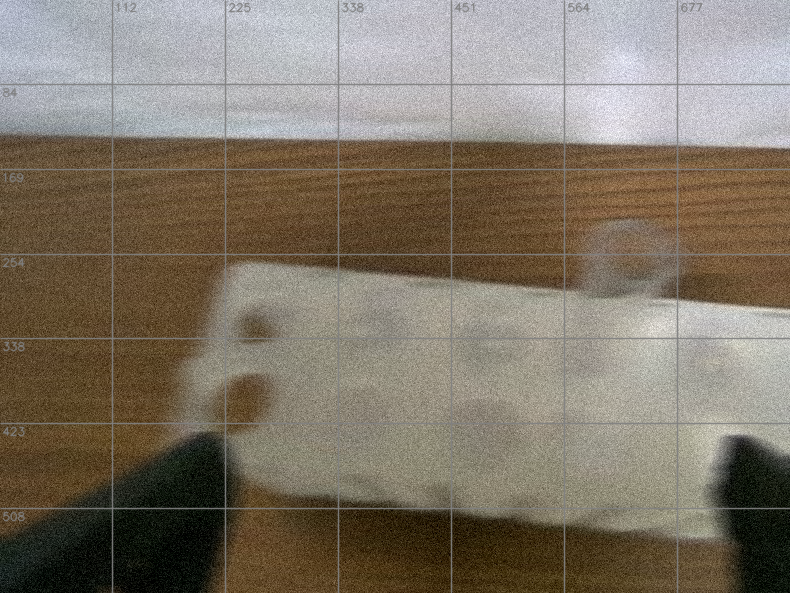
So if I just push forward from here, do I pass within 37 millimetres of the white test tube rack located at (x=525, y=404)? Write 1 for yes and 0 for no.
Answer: 1
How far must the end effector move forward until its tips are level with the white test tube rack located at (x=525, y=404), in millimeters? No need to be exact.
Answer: I'd say 37 millimetres.
